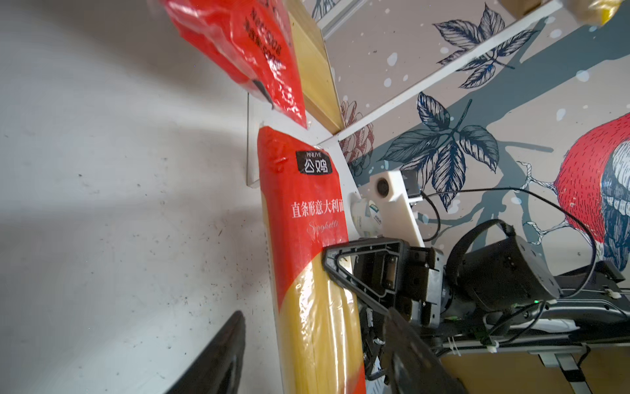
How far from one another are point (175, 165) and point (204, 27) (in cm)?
19.3

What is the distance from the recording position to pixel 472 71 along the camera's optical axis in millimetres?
571

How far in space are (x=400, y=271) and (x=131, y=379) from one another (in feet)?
0.75

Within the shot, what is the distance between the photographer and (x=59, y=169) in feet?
0.56

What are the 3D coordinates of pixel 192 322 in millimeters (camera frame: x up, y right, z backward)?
(-113, -113, -206)

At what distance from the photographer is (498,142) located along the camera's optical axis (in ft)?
1.84

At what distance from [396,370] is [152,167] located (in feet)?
0.85

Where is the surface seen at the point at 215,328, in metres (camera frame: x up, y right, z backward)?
(-0.126, -0.098, -0.220)

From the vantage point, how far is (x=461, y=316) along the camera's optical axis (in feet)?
0.83

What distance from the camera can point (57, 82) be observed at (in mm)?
191

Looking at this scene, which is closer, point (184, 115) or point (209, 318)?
point (209, 318)

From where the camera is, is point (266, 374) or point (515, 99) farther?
point (515, 99)

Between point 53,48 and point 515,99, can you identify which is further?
point 515,99

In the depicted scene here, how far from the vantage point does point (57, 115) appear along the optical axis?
18.3 cm

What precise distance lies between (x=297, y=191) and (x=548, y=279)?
0.822ft

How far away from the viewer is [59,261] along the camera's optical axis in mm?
155

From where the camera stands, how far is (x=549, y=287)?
7.81 inches
